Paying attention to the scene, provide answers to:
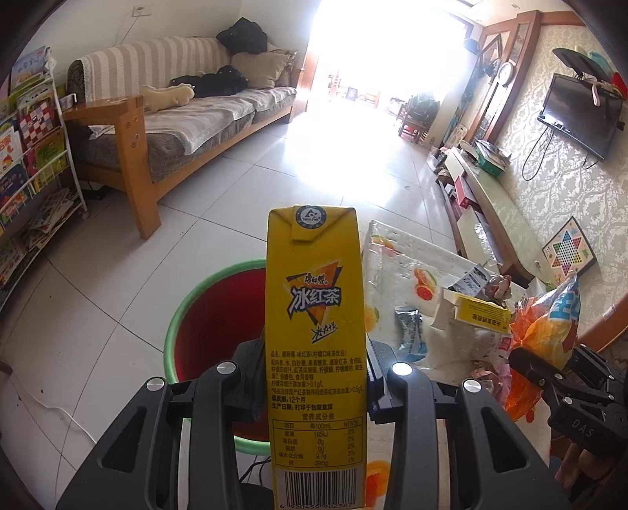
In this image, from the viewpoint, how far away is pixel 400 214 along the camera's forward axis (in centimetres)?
143.2

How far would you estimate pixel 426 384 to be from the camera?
0.07 m

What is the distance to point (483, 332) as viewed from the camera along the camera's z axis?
11.86 inches

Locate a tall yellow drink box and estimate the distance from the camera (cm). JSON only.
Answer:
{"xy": [314, 314], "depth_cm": 8.3}

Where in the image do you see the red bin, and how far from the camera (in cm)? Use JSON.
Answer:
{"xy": [214, 314], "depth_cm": 32.8}

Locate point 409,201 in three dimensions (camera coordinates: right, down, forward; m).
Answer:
(0.682, -0.452, 1.593)

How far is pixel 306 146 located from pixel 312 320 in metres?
1.96

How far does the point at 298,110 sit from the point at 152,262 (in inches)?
89.08

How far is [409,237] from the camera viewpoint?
50.6 cm

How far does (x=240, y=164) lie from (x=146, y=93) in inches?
30.52

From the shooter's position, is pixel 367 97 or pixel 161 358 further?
pixel 367 97

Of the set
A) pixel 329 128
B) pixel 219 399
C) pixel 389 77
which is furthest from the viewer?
pixel 389 77

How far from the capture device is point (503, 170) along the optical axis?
1417 millimetres

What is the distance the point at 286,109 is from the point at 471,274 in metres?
2.08

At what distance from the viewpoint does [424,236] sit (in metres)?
1.34

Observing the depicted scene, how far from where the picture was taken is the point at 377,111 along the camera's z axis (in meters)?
3.78

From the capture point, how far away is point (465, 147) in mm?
1605

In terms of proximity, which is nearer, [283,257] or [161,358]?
[283,257]

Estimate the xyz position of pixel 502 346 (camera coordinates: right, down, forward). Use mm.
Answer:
(309, 136, 290)
